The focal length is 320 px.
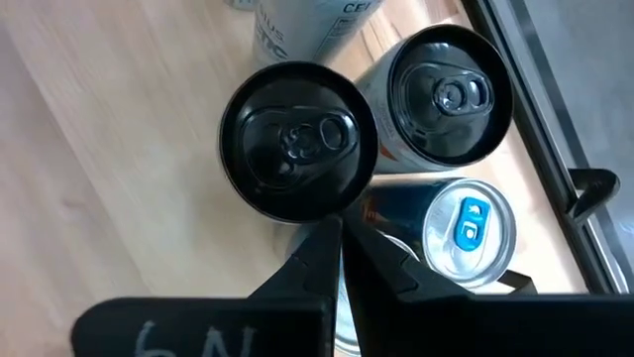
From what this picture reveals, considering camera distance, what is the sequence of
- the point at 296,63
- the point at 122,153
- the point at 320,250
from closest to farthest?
1. the point at 320,250
2. the point at 296,63
3. the point at 122,153

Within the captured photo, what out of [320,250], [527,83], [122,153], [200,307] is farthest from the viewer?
[527,83]

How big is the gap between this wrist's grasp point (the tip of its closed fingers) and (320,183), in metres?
0.018

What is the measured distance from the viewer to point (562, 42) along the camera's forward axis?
56.90 inches

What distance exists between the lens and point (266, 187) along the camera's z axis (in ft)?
0.357

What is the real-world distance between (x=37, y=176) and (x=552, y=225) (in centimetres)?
51.9

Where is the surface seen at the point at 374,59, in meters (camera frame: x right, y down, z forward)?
(0.061, -0.118, 0.329)

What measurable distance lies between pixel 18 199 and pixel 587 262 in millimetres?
576

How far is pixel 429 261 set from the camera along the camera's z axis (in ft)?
0.463

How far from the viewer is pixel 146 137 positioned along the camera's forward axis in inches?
9.41

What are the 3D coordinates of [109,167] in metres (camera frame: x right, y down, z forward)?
(-0.150, -0.006, 0.233)

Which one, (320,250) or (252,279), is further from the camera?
(252,279)

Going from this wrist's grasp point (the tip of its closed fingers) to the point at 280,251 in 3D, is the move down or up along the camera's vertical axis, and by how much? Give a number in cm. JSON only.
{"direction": "down", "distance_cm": 4.2}

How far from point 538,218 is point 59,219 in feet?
1.574

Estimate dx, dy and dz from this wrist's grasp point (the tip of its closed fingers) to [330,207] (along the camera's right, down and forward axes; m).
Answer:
(-0.005, -0.007, 0.003)

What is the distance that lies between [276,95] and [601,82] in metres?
1.980

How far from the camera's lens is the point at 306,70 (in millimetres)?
111

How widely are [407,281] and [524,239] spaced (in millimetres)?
376

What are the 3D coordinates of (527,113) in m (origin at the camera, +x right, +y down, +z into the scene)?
(0.236, -0.069, 0.355)

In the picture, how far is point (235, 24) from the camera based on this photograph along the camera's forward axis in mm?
256

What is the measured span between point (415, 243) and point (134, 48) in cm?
23.8

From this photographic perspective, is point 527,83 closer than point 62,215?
No

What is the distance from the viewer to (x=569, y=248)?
37.8 cm

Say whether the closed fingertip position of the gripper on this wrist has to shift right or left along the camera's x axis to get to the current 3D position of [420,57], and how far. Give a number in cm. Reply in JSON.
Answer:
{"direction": "right", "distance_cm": 3.0}

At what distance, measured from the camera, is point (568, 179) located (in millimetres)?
364

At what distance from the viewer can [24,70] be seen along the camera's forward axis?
0.259m

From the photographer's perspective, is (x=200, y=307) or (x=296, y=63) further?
(x=296, y=63)
